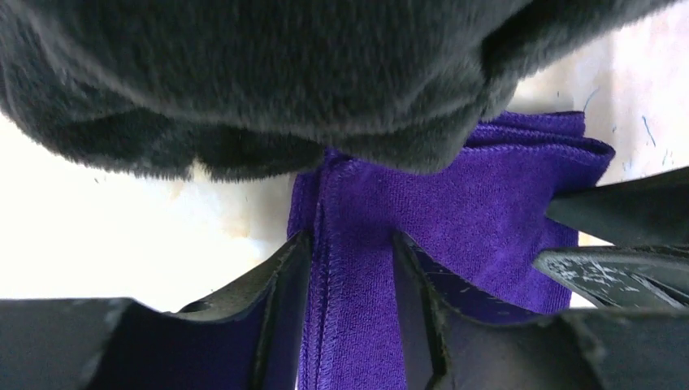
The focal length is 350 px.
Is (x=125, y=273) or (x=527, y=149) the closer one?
(x=125, y=273)

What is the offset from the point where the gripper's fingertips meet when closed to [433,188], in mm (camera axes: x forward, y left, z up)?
(5, -37, 22)

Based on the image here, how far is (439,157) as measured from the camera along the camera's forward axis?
0.12m

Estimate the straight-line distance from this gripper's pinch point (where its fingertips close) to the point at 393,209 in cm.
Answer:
2.3

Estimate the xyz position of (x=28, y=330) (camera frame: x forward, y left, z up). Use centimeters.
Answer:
(3.2, 2.9, -1.2)

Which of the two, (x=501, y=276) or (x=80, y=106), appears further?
(x=501, y=276)

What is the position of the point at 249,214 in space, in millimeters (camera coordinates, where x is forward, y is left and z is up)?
(143, 41, -8)

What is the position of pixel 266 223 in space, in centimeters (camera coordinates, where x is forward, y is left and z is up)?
(14.6, 3.5, -1.2)

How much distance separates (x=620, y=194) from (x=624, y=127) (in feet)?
0.20

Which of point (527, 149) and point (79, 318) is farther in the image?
point (527, 149)

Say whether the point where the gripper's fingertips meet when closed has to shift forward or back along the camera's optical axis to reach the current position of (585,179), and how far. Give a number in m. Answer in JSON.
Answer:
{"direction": "forward", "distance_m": 0.030}

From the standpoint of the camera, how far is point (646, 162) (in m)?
0.21

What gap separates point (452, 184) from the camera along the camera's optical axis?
0.16 m

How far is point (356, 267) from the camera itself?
148mm

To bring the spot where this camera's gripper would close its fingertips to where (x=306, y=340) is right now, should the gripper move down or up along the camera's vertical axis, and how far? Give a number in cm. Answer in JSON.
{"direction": "down", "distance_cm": 4.3}

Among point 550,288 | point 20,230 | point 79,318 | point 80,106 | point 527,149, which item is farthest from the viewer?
point 550,288

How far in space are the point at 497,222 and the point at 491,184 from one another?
0.02 metres

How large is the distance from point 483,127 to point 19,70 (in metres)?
0.15

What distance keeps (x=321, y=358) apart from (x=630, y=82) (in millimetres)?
214

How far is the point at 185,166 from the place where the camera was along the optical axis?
11.8 centimetres

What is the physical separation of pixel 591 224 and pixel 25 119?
0.740 feet

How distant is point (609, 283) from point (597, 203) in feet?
0.14

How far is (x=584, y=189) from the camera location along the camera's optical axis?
17.5 cm

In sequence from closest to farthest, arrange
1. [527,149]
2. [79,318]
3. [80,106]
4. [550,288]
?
1. [79,318]
2. [80,106]
3. [527,149]
4. [550,288]

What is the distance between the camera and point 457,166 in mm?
155

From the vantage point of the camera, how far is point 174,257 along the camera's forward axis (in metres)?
0.14

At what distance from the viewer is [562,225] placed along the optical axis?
0.622 ft
